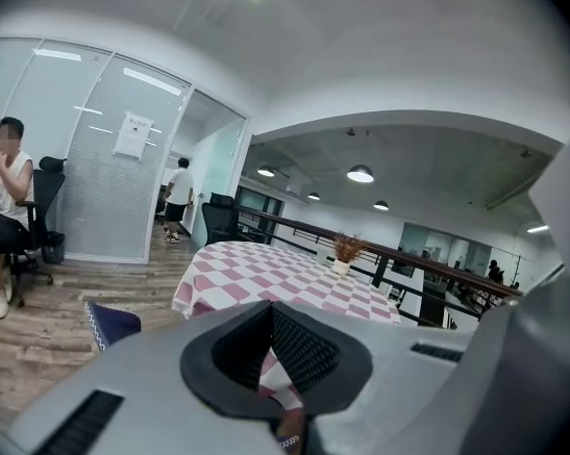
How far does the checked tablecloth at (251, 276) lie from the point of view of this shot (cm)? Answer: 58.1 centimeters
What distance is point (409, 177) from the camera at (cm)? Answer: 420.2 centimeters
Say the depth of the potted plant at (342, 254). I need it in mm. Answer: 923 millimeters
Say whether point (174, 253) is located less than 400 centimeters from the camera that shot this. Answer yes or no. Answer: yes
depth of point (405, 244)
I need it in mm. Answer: 5519 millimeters
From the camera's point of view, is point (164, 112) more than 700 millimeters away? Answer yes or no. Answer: yes
